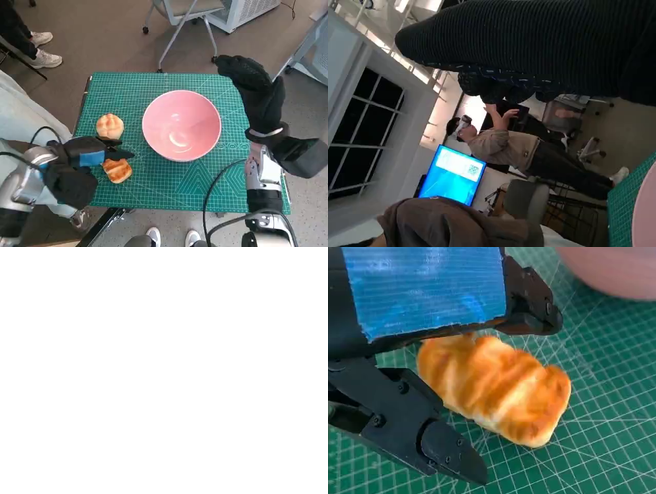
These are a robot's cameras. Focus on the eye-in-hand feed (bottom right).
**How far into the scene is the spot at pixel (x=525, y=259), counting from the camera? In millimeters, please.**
It's 287 mm away.

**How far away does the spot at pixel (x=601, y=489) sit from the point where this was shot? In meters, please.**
0.16 m, roughly.

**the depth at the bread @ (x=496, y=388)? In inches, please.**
Somewhere near 6 in.

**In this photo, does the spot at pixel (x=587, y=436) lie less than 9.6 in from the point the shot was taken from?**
Yep

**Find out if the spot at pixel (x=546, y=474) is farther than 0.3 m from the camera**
Nope

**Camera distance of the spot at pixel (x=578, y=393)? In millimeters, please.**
I'd estimate 193 mm.

